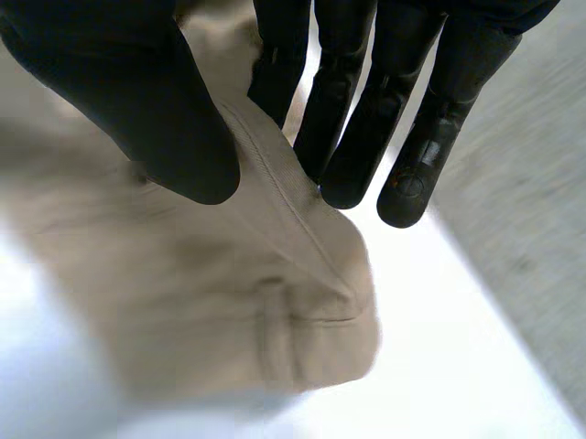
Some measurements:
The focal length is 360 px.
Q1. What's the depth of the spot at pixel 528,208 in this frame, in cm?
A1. 57.6 cm.

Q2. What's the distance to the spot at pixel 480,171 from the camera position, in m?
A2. 0.623 m.

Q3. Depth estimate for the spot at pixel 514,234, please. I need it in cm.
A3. 59.2 cm.

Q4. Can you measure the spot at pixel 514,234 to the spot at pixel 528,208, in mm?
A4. 47 mm.

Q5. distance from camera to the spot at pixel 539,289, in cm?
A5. 56.9 cm.

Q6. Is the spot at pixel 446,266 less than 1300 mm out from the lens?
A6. Yes.

